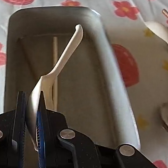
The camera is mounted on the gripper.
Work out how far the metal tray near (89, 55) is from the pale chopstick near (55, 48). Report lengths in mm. 50 millimeters
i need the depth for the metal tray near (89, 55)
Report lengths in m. 0.274 meters
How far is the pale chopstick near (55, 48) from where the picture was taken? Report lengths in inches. 10.5 inches
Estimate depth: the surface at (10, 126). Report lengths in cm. 8.9 centimeters
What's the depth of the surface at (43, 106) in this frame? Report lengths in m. 0.104 meters
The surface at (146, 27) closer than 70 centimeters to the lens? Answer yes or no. yes
